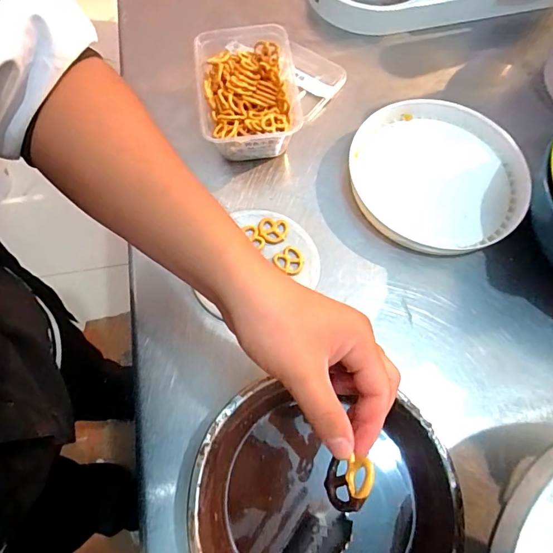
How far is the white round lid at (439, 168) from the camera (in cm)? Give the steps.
Edges: (348, 174), (530, 174)
Actual span ≈ 21.7 cm
Span in pixels = 530 − 348 = 182 px
Focal length ≈ 420 px
Distance = focal length × actual span / span in pixels = 420 × 21.7 / 182 = 50.1 cm
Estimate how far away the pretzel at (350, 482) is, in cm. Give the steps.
Edges: (351, 460), (351, 512)
Actual span ≈ 2.8 cm
Span in pixels = 512 − 460 = 52 px
Distance = focal length × actual span / span in pixels = 420 × 2.8 / 52 = 22.6 cm
